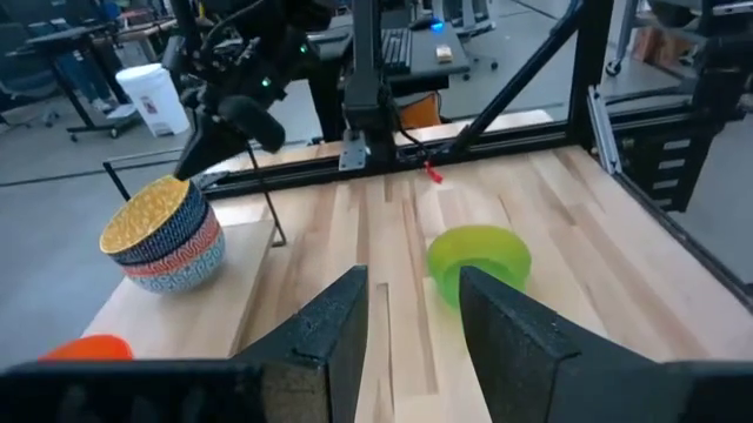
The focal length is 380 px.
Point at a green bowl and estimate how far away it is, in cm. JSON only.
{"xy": [479, 246], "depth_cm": 48.5}
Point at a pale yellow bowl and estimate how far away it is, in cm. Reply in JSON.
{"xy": [147, 210], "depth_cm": 45.6}
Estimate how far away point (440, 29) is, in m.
1.34
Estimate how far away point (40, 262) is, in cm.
224.8
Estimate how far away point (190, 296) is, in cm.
46.0
